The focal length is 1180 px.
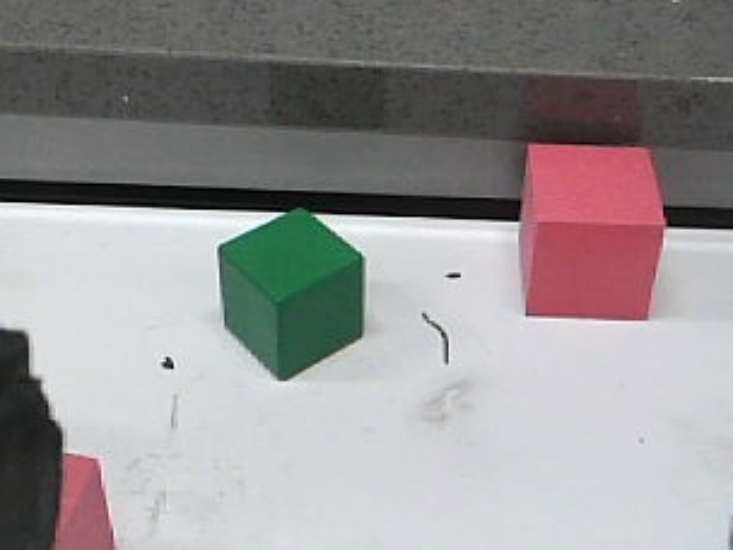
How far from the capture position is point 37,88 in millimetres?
586

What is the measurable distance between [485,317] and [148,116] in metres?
0.195

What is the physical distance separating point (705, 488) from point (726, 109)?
7.27 inches

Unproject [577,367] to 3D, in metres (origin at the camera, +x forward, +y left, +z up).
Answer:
(0.541, -0.096, -0.042)

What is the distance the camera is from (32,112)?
597mm

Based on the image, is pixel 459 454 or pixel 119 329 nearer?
pixel 459 454

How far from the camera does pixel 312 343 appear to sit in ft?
1.749

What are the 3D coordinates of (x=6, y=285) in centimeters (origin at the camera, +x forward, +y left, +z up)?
(58.2, 17.3, -0.4)

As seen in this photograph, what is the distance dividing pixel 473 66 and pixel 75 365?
229 millimetres

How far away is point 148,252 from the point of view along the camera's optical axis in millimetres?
599

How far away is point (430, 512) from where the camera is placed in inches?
19.00

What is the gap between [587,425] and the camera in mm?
516

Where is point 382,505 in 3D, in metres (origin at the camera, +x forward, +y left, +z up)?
(0.486, -0.007, -0.092)

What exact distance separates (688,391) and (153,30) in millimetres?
307

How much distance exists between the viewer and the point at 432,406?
0.524 meters

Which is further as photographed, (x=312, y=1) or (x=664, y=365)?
(x=312, y=1)

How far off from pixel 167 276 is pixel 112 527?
0.145 metres

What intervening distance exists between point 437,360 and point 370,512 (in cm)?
8.8

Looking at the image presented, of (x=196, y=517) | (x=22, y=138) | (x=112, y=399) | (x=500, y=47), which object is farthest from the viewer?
(x=22, y=138)

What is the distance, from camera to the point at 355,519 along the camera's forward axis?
481mm

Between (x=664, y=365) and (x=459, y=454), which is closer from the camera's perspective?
(x=459, y=454)

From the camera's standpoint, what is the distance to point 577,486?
1.614 feet

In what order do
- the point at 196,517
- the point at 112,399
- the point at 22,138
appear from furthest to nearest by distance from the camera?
1. the point at 22,138
2. the point at 112,399
3. the point at 196,517
